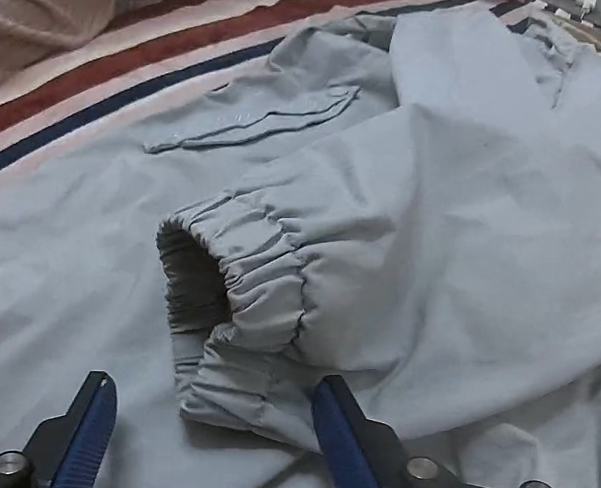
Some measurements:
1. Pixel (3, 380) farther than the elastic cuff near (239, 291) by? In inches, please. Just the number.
1.0
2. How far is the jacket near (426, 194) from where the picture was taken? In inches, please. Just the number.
5.9
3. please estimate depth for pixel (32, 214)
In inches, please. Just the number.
8.0
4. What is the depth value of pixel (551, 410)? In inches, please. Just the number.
5.0
